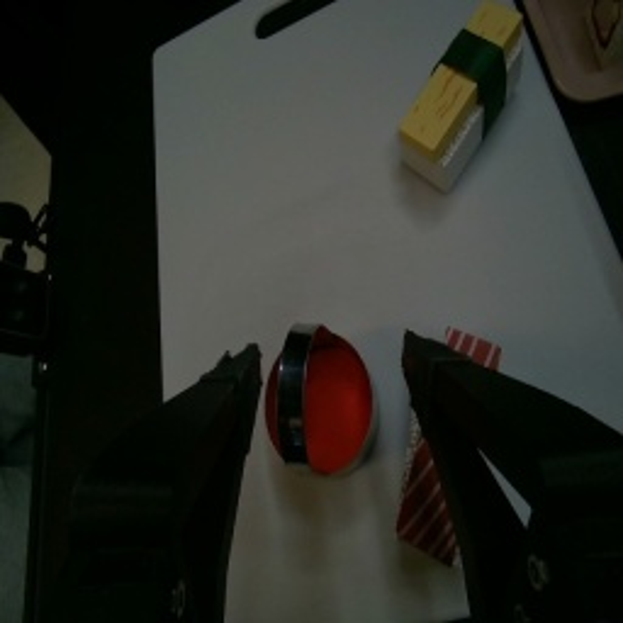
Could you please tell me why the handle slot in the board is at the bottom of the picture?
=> The handle slot is actually at the top of the picture, not the bottom.
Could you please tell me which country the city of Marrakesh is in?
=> Marrakesh is in Morocco.
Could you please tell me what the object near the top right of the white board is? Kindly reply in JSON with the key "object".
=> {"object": "toy egg sushi"}
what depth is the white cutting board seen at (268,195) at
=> About 26.5 cm
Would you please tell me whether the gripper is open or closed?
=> It is open.
